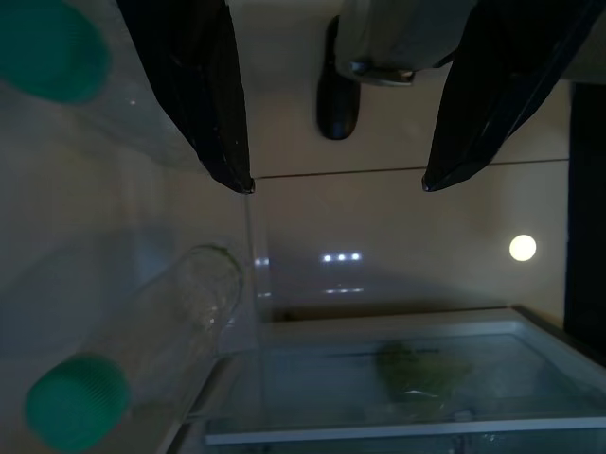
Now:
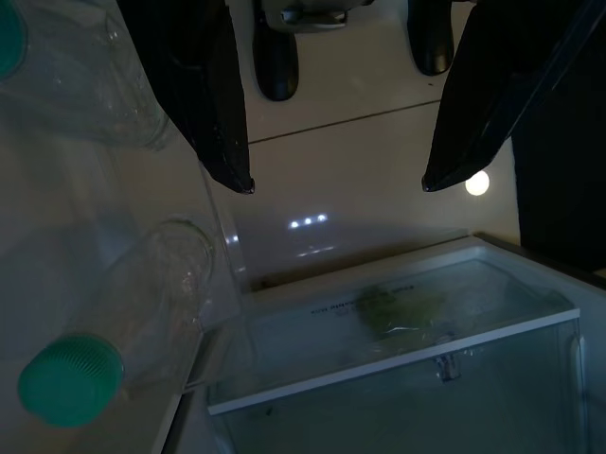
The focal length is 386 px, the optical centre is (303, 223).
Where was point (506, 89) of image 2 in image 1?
on the gripper
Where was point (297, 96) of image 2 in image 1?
[353, 138]
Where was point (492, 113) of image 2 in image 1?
on the gripper
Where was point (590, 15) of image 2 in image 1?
on the gripper
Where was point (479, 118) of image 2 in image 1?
on the gripper
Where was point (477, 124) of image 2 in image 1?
on the gripper
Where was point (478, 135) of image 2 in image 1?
on the gripper
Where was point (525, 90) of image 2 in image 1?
on the gripper
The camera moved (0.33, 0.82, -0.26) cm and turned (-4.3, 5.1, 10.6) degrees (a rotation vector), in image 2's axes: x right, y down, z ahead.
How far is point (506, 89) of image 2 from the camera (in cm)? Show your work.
In image 1: it moves with the camera, so can't triangulate
Depth by eye ~ 7.1 cm
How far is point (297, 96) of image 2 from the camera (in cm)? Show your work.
In image 1: (353, 138)
Lens distortion: small
Corrected for the turn = (353, 138) rotated by (4.3, -5.1, -10.6) degrees = (300, 103)
Disparity in y = 103 - 96 = 7 px, too small to triangulate
Depth by eye ~ 65.6 cm
